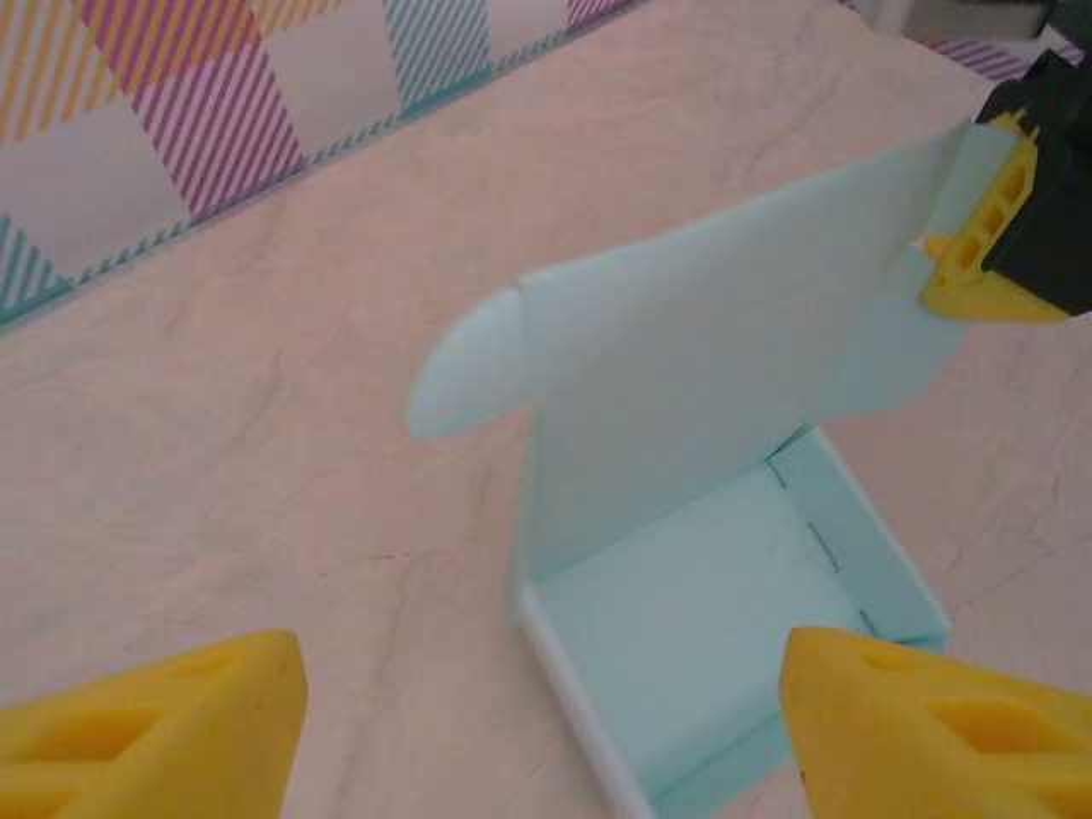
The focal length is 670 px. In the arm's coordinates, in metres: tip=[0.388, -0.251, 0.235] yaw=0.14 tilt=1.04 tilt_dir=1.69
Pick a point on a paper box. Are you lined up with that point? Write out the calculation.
Paper box: at (695, 524)
Where the gripper would land if lowered straight down: (526, 790)
Gap right in the image: about 0.081 m
Gap up in the image: about 0.111 m
Image right, in the arm's axes = (cos(yaw), sin(yaw)) = (cos(0.14), sin(0.14)) = (0.990, 0.140)
Image up, in the arm's axes = (-sin(yaw), cos(yaw)) = (-0.140, 0.990)
Move = gap right * image right + gap up * image up = 0.081 * (0.990, 0.140) + 0.111 * (-0.140, 0.990) = (0.065, 0.121) m
Target = tip + move = (0.388, -0.251) + (0.065, 0.121) = (0.453, -0.130) m
Length of the move = sqrt(0.065^2 + 0.121^2) = 0.137 m
Lined up (within 0.02 m)? 0.137 >= 0.02, so no
